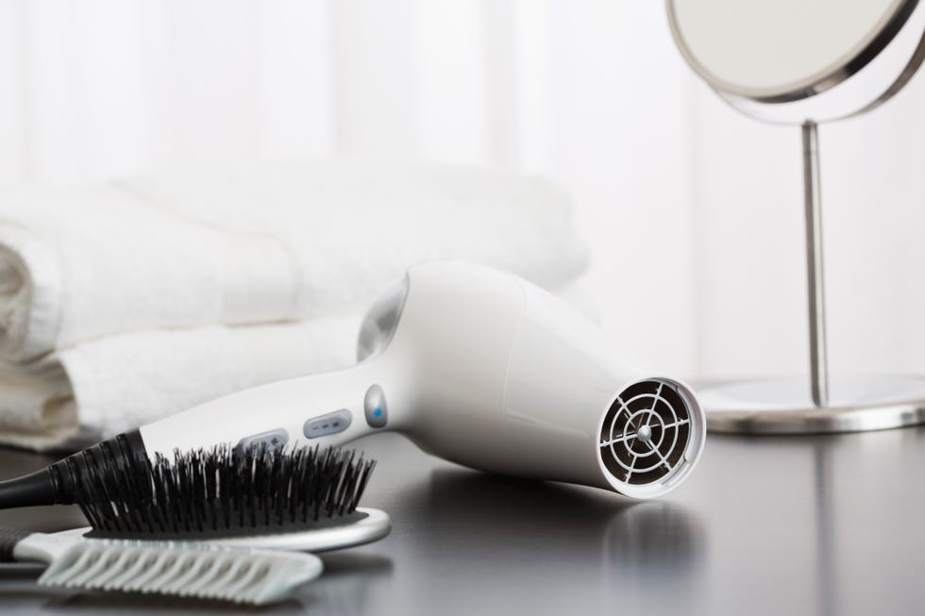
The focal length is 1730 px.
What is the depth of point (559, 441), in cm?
65.2
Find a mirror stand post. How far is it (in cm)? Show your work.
Location: (816, 270)
Edge pixels: (808, 120), (819, 406)
Size in the image = √((819 - 808)² + (406 - 120)²) = 286 px
Physical size ≈ 14.6 cm
Depth = focal length · physical size / size in the image = 1730 · 14.6 / 286 = 88.3 cm
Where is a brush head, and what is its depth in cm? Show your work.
Location: (224, 493)
Edge pixels: (76, 499), (365, 485)
Size in the image = √((365 - 76)² + (499 - 485)²) = 289 px
Physical size ≈ 9.8 cm
Depth = focal length · physical size / size in the image = 1730 · 9.8 / 289 = 58.7 cm
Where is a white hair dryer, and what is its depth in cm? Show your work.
Location: (476, 390)
Edge pixels: (117, 437), (693, 399)
Size in the image = √((693 - 117)² + (437 - 399)²) = 577 px
Physical size ≈ 22.9 cm
Depth = focal length · physical size / size in the image = 1730 · 22.9 / 577 = 68.7 cm
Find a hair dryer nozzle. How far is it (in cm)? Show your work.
Location: (650, 438)
Edge pixels: (625, 493), (675, 381)
Size in the image = √((675 - 625)² + (493 - 381)²) = 123 px
Physical size ≈ 4.6 cm
Depth = focal length · physical size / size in the image = 1730 · 4.6 / 123 = 64.7 cm
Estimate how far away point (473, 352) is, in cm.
69.5
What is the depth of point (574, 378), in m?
0.654
